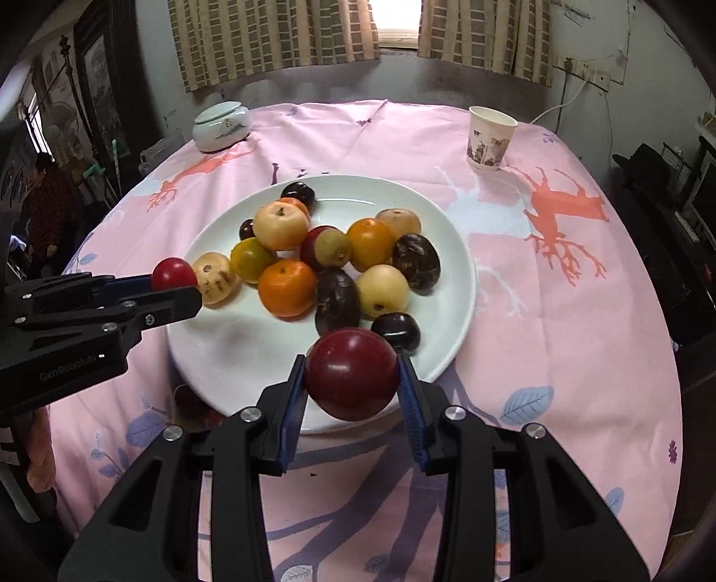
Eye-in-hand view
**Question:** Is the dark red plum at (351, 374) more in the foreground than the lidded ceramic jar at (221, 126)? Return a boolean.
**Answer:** true

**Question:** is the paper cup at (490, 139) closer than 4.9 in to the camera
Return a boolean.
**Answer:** false

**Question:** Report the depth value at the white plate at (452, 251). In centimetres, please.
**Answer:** Depth: 21.3 cm.

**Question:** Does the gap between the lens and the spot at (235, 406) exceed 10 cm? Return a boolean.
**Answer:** true

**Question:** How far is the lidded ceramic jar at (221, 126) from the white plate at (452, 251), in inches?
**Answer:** Straight line: 19.9 in.

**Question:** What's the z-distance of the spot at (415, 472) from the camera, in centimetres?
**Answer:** The camera is 14.2 cm from the spot at (415, 472).

